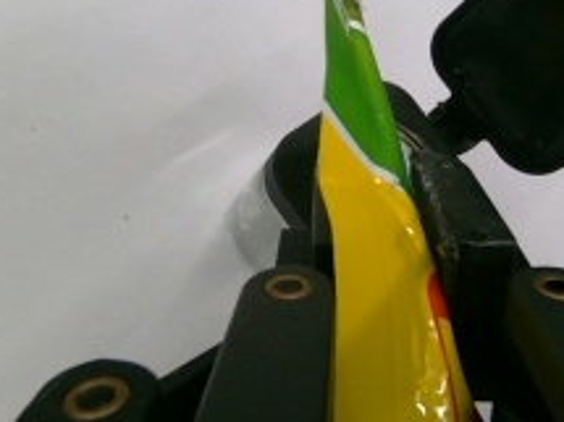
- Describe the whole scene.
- A black gripper holds a shiny, colourful packet over a plain, pale surface. Behind it is a clear item with a dark top, and a flat black piece with rounded corners is at the upper right.
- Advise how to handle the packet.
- Hold it with a gentle, steady grip so the thin wrapper doesn't tear or get crushed.
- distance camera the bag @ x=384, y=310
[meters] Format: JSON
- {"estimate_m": 0.082}
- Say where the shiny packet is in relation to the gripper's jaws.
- Between the gripper's jaws
